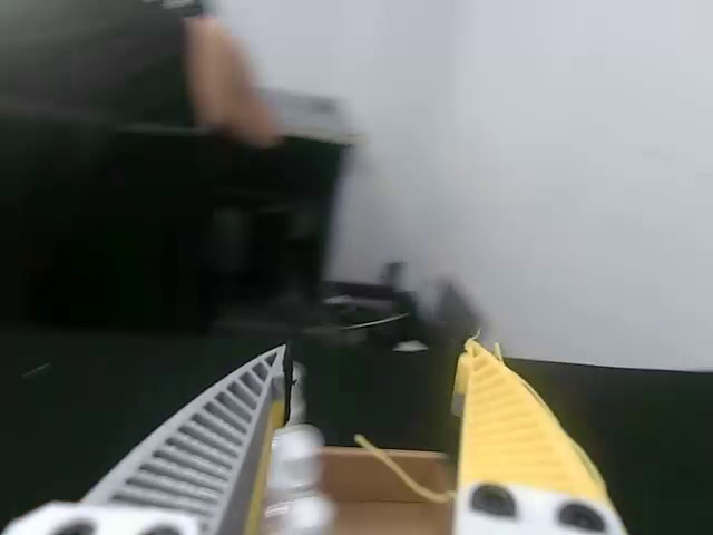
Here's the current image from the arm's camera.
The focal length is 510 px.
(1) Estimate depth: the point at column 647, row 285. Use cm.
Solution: 84.2 centimeters.
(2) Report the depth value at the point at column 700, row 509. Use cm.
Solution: 46.1 centimeters.
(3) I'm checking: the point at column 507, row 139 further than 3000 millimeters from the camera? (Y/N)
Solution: N.
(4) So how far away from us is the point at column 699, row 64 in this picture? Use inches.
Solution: 29.6 inches.
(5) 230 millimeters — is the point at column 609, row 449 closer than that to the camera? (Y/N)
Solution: N.
